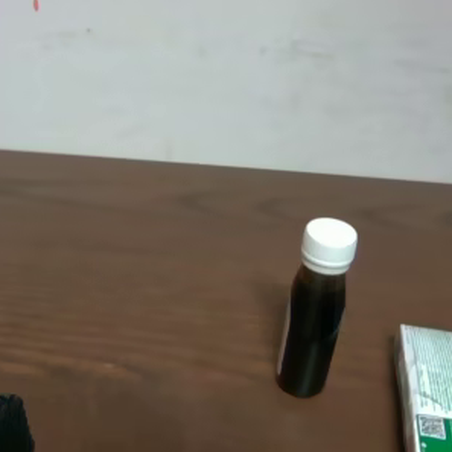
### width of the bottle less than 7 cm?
yep

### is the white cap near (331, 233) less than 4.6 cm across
yep

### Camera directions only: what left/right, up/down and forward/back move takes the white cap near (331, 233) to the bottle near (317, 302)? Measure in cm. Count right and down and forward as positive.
(-0.6, +3.9, +1.0)

